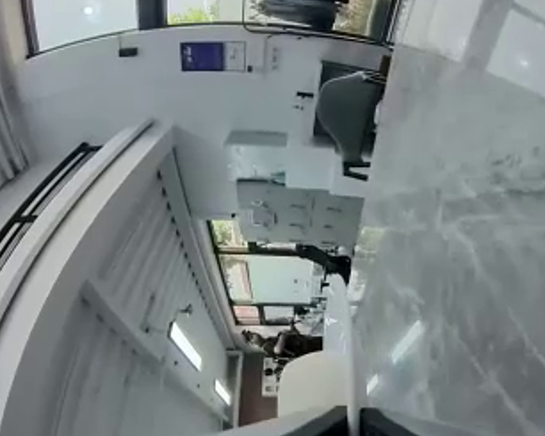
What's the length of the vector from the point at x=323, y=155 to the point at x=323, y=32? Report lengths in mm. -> Estimated: 1212 mm.
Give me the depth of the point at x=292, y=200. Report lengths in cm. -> Maybe 324.4 cm.
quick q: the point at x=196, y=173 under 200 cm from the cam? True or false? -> False
